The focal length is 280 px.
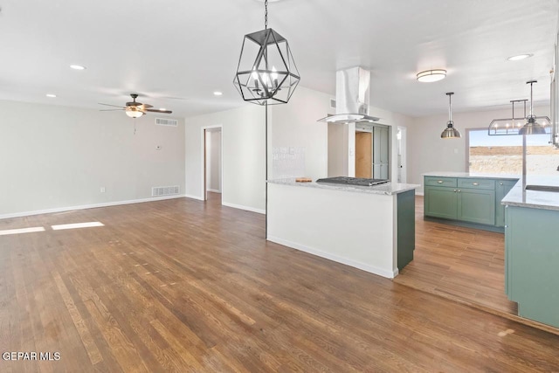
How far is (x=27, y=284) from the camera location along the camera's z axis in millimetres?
2730

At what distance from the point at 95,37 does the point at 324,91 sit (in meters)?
3.59

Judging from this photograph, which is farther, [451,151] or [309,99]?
[451,151]

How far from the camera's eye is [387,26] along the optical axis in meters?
2.59

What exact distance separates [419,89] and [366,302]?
14.2 ft

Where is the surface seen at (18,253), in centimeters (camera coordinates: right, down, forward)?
(-343, 88, 364)

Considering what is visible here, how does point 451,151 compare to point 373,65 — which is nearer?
point 373,65

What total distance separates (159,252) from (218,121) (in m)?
4.52

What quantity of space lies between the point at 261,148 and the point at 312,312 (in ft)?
14.6

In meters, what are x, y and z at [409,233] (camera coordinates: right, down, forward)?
(1.50, 0.55, 3.21)

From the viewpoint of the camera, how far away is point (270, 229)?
13.9ft

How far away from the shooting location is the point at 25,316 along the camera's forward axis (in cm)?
217

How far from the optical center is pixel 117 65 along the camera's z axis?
3.61 meters

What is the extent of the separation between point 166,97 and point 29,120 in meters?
3.15

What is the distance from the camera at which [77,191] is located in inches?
264

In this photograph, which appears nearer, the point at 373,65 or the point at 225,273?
the point at 225,273

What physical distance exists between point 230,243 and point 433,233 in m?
3.28

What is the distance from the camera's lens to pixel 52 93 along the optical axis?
5199 mm

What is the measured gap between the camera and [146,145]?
7.75 m

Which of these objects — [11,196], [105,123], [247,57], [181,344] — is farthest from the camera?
[105,123]

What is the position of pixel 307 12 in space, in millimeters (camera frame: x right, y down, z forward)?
(238, -1459, 2322)

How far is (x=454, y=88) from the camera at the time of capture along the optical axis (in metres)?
5.04

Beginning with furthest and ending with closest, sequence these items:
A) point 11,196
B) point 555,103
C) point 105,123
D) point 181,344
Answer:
point 105,123, point 11,196, point 555,103, point 181,344
